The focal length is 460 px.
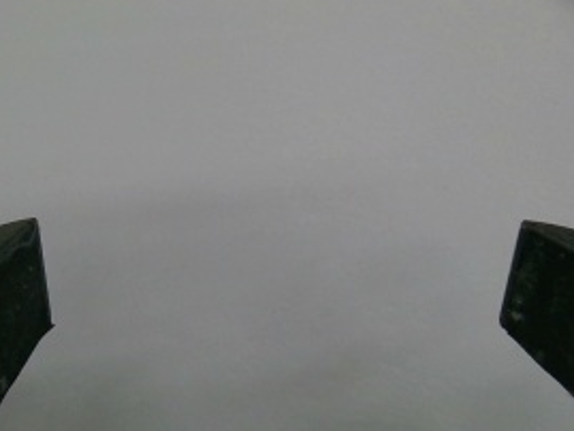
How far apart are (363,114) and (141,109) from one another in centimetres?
10.4

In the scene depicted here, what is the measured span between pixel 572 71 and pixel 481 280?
6.16 inches

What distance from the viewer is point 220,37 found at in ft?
0.830

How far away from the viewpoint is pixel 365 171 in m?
0.203

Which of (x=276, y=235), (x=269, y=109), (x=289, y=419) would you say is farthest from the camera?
(x=269, y=109)

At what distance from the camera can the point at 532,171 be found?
0.703 ft

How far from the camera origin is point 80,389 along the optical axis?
0.131m

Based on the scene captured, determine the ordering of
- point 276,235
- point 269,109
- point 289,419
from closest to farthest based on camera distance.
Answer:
point 289,419, point 276,235, point 269,109

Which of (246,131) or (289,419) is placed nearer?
(289,419)

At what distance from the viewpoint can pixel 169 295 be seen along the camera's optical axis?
154 mm

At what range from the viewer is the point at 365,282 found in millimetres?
168

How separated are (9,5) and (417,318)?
27.2cm

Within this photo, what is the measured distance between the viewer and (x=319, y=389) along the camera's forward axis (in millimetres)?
142

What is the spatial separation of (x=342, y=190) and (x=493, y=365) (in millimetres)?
82

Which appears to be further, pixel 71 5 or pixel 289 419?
pixel 71 5

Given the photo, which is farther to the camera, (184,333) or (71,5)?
(71,5)

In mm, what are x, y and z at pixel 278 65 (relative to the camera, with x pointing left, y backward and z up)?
(5, -242, 77)

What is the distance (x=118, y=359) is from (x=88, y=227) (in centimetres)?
5.4

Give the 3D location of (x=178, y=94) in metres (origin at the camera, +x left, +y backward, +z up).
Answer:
(0.053, -0.219, 0.058)

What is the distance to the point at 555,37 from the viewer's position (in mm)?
287

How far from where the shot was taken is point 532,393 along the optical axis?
0.151 meters

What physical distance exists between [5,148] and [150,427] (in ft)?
0.440

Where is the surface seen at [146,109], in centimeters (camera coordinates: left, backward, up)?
(6.6, -21.0, 4.9)
